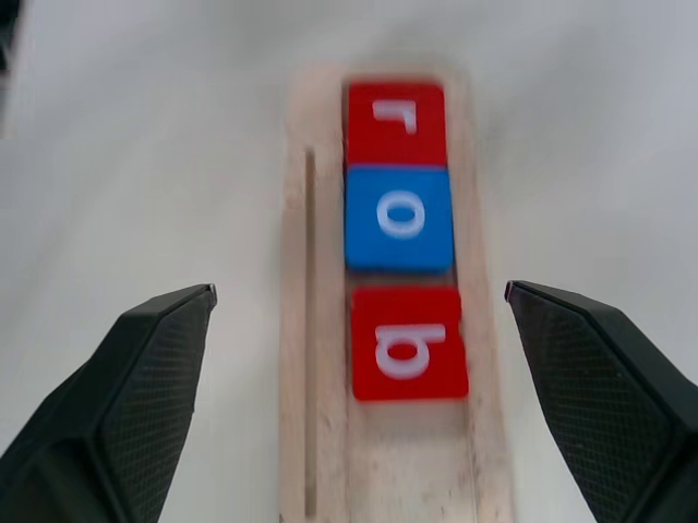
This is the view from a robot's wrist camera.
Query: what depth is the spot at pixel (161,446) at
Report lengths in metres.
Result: about 0.072 m
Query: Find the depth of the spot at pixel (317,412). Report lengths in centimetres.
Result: about 11.8 cm
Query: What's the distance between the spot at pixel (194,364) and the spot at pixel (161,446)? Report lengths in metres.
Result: about 0.020 m
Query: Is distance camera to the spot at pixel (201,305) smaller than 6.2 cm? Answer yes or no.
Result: no
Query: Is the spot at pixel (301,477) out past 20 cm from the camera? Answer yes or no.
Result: no
